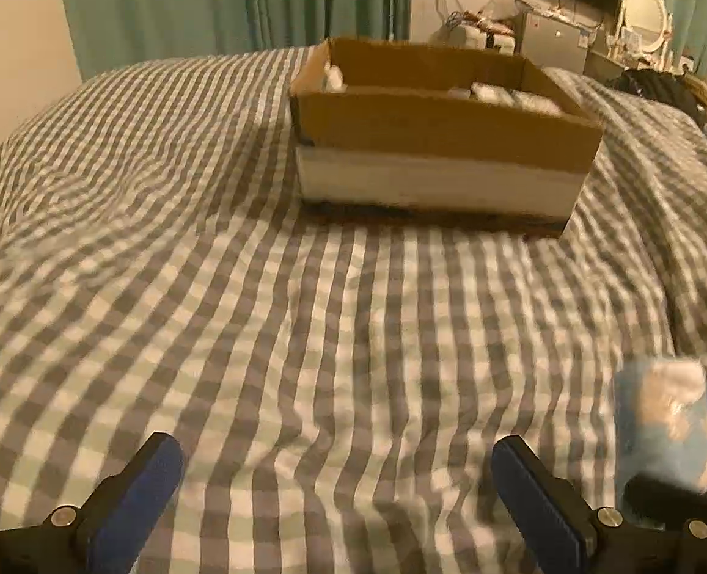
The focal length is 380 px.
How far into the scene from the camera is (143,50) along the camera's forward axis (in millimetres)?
848

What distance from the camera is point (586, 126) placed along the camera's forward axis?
0.205 m

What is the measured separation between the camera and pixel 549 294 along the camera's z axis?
8.90 inches

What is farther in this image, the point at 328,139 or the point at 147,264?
the point at 328,139

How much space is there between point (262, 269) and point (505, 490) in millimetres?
186

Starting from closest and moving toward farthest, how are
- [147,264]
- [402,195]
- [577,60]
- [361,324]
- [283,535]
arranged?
[283,535], [147,264], [361,324], [402,195], [577,60]

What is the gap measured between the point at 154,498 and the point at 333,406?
0.337ft

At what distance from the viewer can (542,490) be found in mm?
74

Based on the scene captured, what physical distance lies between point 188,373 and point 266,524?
0.228 ft

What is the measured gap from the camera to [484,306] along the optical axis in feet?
0.702

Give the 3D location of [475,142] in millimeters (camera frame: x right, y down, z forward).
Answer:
(80, -97, 227)

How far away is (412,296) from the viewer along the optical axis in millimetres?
222

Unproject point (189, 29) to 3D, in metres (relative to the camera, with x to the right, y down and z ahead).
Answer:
(-0.594, -1.003, 1.083)

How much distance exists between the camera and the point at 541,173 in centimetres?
23.9

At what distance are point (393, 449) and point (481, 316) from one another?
0.312 feet

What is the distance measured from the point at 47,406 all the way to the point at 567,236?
355mm

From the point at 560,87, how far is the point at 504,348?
24.7 cm

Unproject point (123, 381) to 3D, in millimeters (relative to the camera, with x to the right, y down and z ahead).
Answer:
(-87, 34, 121)

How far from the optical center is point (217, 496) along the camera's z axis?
0.340 ft

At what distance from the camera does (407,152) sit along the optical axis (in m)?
0.237

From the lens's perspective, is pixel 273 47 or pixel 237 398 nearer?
pixel 237 398

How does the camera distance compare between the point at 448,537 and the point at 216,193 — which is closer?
the point at 448,537

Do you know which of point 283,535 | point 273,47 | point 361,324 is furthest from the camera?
point 273,47
